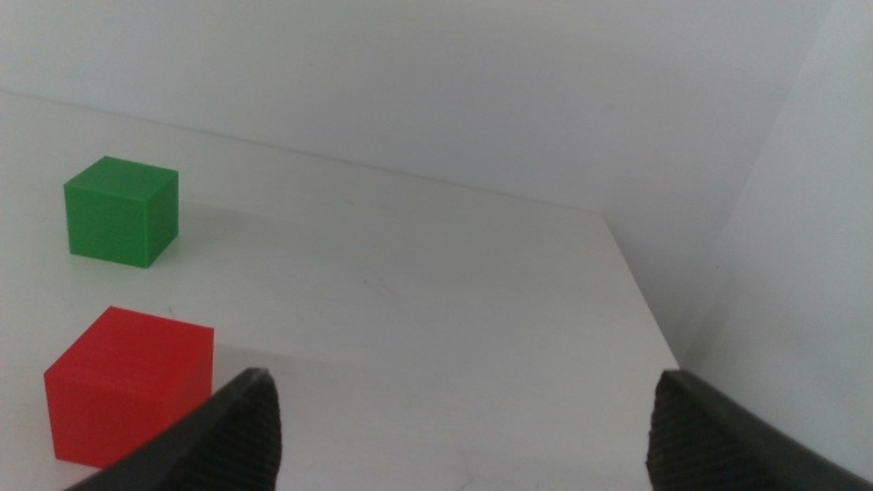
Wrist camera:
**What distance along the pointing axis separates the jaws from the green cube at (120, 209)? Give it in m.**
0.284 metres

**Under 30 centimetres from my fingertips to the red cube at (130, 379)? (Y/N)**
Y

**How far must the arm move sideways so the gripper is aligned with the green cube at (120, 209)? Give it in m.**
left: 0.213 metres

